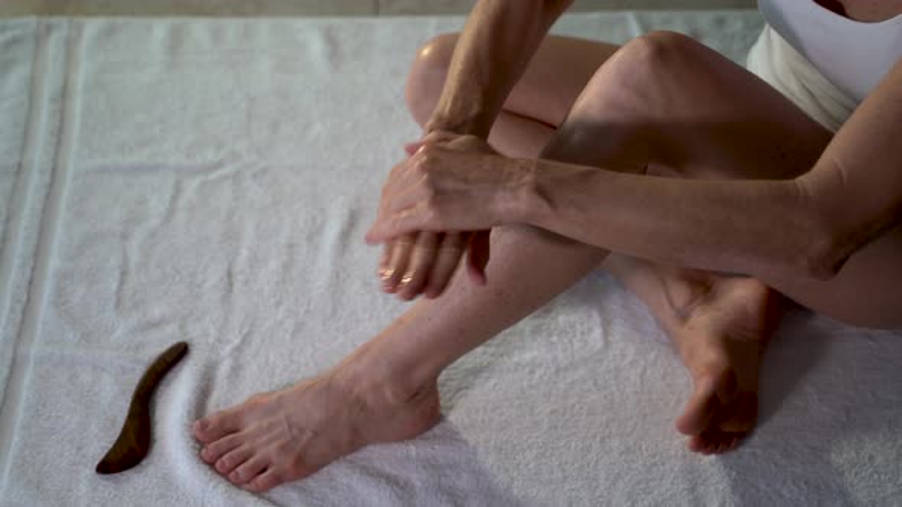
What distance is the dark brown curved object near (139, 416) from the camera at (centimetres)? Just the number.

138.8

